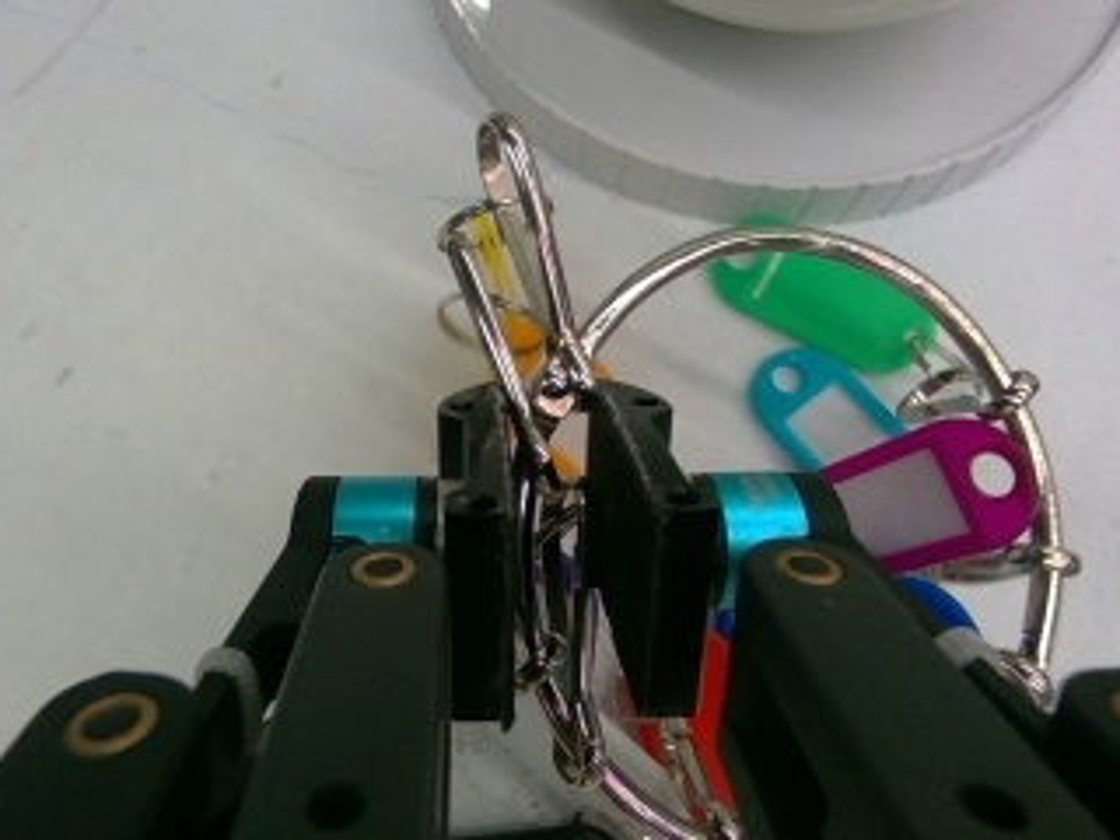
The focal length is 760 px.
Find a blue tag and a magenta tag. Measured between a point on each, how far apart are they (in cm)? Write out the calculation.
Blue tag: at (813, 397), depth ~ 15.8 cm
Magenta tag: at (936, 488), depth ~ 9.1 cm
Gap in the image plane ~ 2.0 cm
Depth gap = 15.8 - 9.1 = 6.7 cm
Straight-line distance = sqrt(gap in the image plane**2 + depth gap**2) = sqrt(2.0**2 + 6.7**2) = 7.0 cm
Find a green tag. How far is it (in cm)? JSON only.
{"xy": [824, 306], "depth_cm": 16.1}
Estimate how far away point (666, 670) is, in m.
0.081
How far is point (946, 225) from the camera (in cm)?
17.0
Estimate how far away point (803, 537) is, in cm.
8.0
